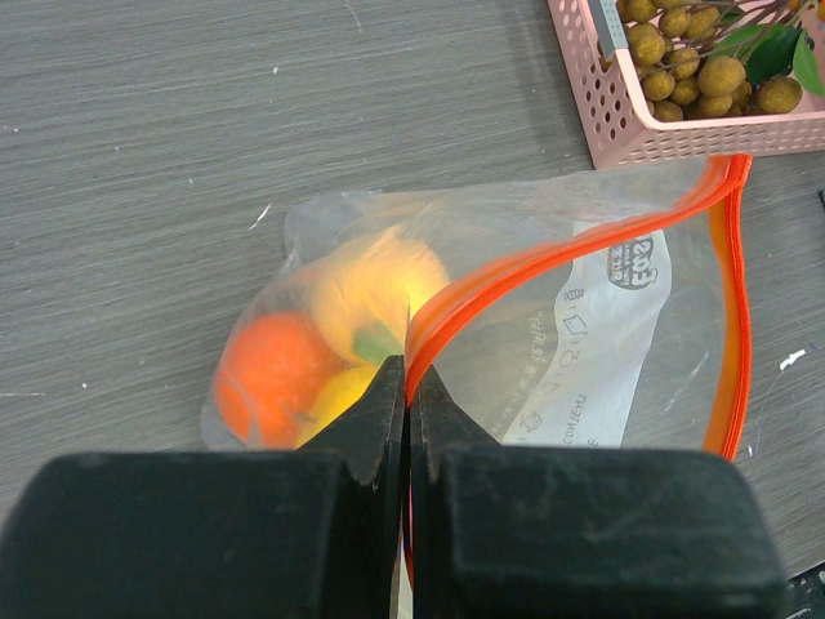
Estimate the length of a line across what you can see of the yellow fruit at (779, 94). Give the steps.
Actual size ≈ 2.4 cm
Edge pixels: (779, 78), (779, 112)
Size in the image = 112 − 78 = 34 px
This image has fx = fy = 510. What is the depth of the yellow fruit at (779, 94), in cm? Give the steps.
Depth = focal length × actual size / size in the image = 510 × 2.4 / 34 = 36.0 cm
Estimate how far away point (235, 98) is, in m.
0.380
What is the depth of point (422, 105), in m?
0.409
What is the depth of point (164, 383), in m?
0.329
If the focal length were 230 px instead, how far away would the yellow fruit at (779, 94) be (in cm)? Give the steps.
Depth = focal length × actual size / size in the image = 230 × 2.4 / 34 = 16.2 cm
